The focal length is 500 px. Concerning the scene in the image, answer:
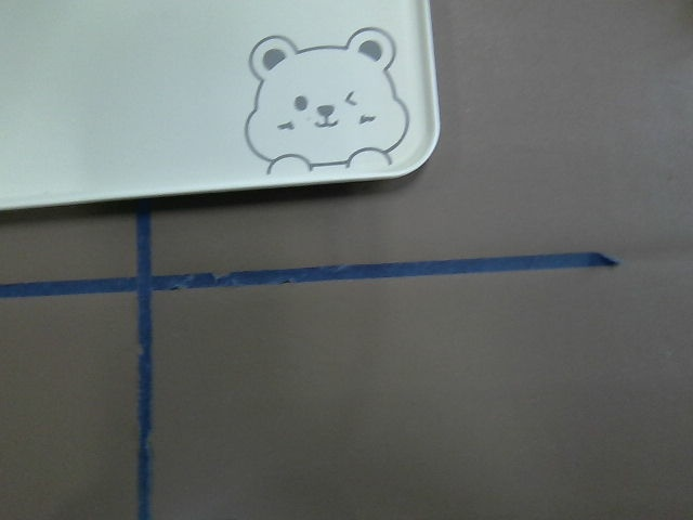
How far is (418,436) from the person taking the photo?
331 millimetres

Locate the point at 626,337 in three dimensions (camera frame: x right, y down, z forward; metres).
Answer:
(0.186, 0.053, 0.334)

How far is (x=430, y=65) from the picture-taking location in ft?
1.14

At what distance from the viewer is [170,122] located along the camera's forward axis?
351mm

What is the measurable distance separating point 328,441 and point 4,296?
0.24m

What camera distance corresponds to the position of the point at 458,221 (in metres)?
0.34

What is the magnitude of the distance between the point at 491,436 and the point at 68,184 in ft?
1.10

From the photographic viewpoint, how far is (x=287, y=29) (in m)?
0.36

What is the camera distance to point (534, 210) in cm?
34.2

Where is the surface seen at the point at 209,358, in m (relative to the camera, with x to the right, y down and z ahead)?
(-0.093, 0.067, 0.338)

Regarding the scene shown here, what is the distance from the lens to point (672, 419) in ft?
1.08

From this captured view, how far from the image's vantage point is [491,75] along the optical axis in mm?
351

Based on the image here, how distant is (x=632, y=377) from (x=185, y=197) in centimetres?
32.6

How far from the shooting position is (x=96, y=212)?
13.71 inches

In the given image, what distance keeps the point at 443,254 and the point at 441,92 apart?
0.11m

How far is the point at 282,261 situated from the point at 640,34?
11.73 inches

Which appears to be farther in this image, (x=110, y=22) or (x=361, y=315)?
(x=110, y=22)

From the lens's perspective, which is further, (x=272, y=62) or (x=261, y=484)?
(x=272, y=62)

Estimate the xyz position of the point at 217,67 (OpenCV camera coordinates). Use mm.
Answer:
(-93, -135, 355)

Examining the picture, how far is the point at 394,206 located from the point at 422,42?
4.64 inches
